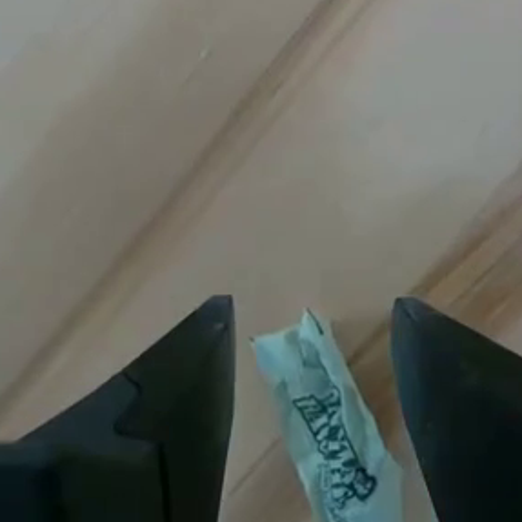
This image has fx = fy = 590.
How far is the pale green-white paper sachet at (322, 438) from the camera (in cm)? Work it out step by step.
Physical span ~ 2.1 cm
Edges: (288, 453), (373, 418)
Apparent span = sqrt((373 - 288)**2 + (453 - 418)**2) = 92 px
Depth = focal length * physical span / apparent span = 590 * 2.1 / 92 = 13.5 cm
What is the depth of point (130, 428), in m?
0.060
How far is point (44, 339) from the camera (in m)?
0.138
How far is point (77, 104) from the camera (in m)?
0.134
